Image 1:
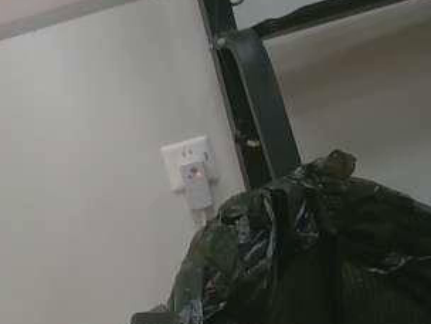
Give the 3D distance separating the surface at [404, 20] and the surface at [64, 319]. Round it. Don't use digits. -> Eighty-three centimetres.
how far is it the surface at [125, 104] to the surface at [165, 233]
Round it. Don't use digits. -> Twenty-five centimetres.
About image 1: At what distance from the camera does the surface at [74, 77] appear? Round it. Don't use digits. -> Ninety-six centimetres.
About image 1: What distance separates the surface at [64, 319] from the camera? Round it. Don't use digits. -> One hundred one centimetres.
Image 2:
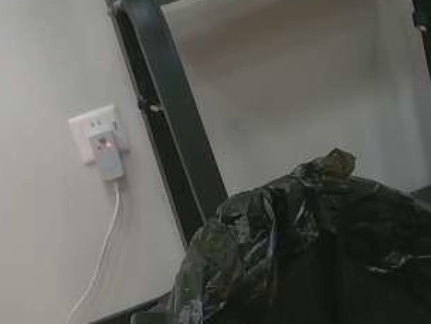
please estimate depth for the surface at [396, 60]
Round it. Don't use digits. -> One hundred thirteen centimetres.
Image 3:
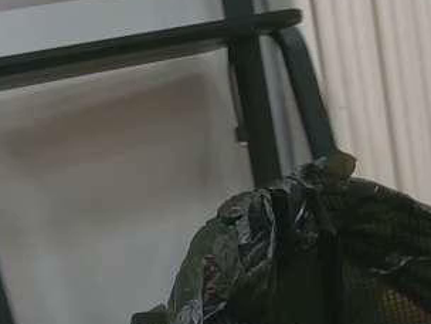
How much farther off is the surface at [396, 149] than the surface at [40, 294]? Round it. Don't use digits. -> Sixteen centimetres.
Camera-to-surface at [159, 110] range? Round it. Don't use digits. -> One hundred two centimetres.
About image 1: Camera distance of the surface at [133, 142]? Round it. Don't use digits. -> Ninety-nine centimetres.
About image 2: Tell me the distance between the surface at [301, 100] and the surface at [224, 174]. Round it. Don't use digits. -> Twenty centimetres.
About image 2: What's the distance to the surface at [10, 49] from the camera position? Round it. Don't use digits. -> Ninety-one centimetres.
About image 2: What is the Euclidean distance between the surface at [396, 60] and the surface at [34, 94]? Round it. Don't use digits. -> Sixty-nine centimetres.
